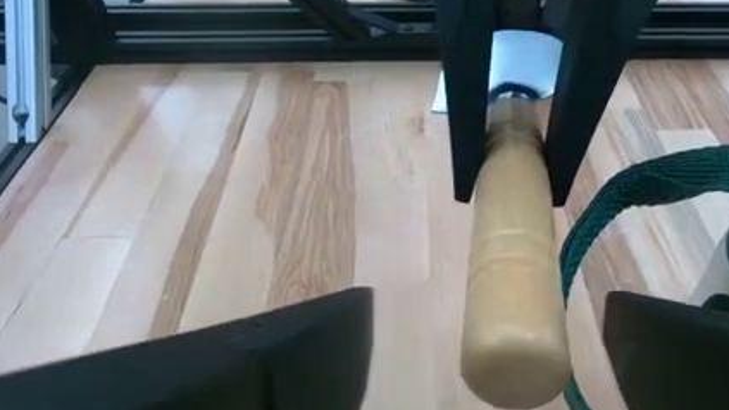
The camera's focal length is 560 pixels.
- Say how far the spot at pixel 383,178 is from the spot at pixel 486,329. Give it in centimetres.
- My estimate is 30.2cm.
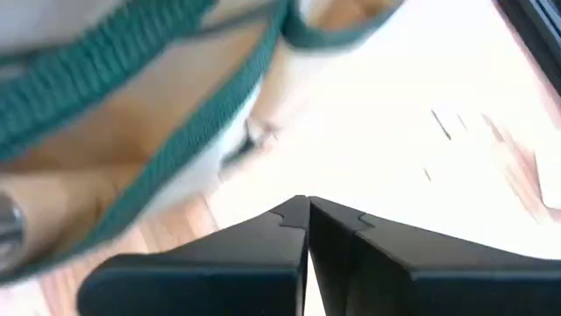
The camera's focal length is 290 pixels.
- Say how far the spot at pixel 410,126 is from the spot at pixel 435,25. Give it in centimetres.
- My estimate is 10.5cm.
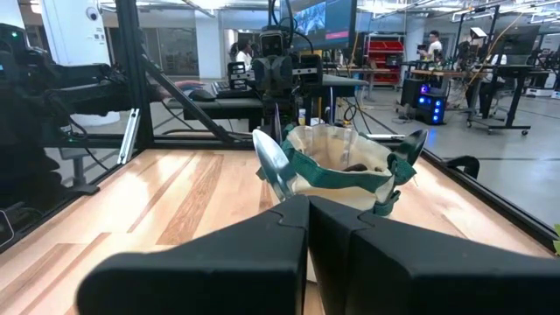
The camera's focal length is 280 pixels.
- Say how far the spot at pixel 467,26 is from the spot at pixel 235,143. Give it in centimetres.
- My estimate is 548.4cm.
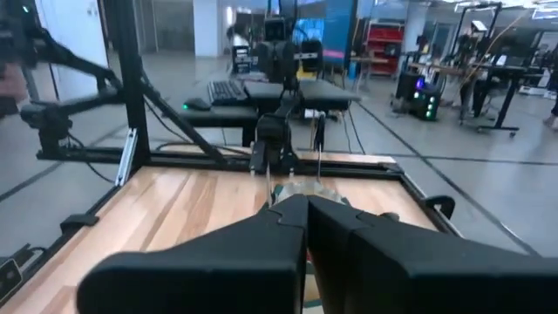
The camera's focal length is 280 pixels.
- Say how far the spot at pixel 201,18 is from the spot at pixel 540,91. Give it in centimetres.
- My estimate is 604.4cm.
